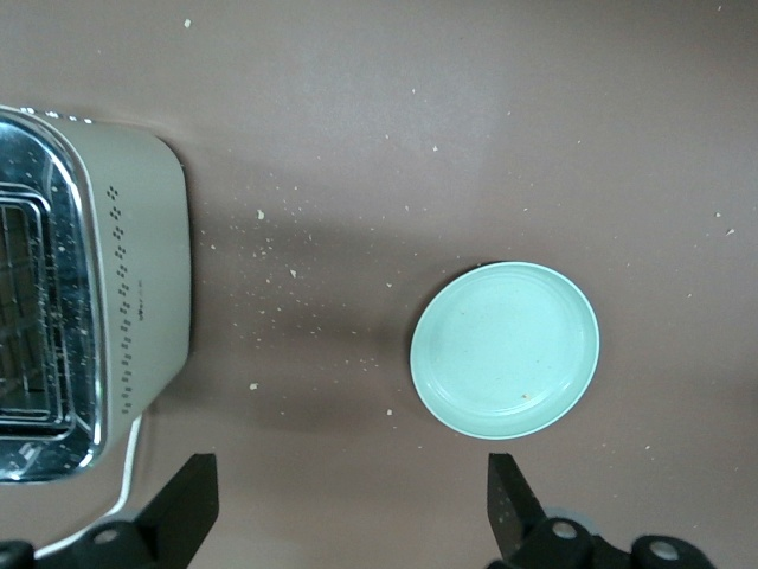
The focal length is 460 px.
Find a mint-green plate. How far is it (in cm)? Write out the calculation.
Position in the image: (506, 344)
Opposite edges: (437, 418), (571, 284)
Span in the image = √((571 - 437)² + (418 - 284)²) = 190 px
True span ≈ 20.0 cm
Distance = focal length · true span / span in the image = 460 · 20.0 / 190 = 48.4 cm
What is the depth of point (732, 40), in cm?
43.0
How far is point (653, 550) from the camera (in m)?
0.095
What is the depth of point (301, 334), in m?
0.486
